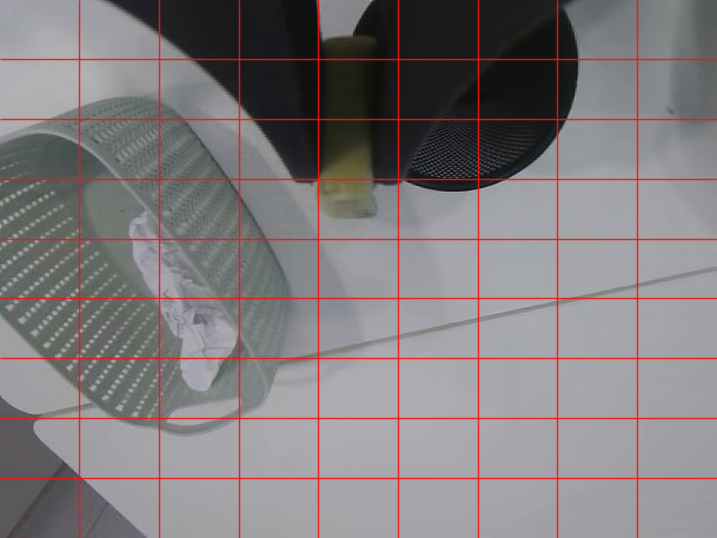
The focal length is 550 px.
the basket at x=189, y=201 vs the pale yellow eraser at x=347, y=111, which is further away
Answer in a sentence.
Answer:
Of the two, the basket at x=189, y=201 and the pale yellow eraser at x=347, y=111, the farther is the basket.
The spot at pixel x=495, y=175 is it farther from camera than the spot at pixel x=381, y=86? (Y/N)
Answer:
Y
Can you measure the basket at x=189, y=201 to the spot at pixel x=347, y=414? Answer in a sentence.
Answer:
As the crow flies, the basket at x=189, y=201 to the spot at pixel x=347, y=414 is 0.256 meters.
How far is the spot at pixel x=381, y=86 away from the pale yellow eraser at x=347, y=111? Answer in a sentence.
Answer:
A straight line from the spot at pixel x=381, y=86 to the pale yellow eraser at x=347, y=111 would be 0.016 meters long.
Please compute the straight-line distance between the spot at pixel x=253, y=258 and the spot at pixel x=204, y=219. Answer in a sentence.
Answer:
Measured in 3D, the distance from the spot at pixel x=253, y=258 to the spot at pixel x=204, y=219 is 0.050 meters.
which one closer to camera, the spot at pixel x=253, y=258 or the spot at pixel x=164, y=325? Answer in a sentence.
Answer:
When the spot at pixel x=253, y=258 and the spot at pixel x=164, y=325 are compared by distance to the camera, the closer is the spot at pixel x=253, y=258.
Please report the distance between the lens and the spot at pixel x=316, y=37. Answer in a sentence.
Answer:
Relative to the camera, the spot at pixel x=316, y=37 sits at a depth of 0.107 meters.
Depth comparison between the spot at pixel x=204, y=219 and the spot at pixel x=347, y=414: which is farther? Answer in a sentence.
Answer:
Of the spot at pixel x=204, y=219 and the spot at pixel x=347, y=414, the camera is farther from the spot at pixel x=347, y=414.
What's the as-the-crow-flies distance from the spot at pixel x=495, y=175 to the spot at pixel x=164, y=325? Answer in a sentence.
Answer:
From the spot at pixel x=495, y=175 to the spot at pixel x=164, y=325 it is 0.315 meters.
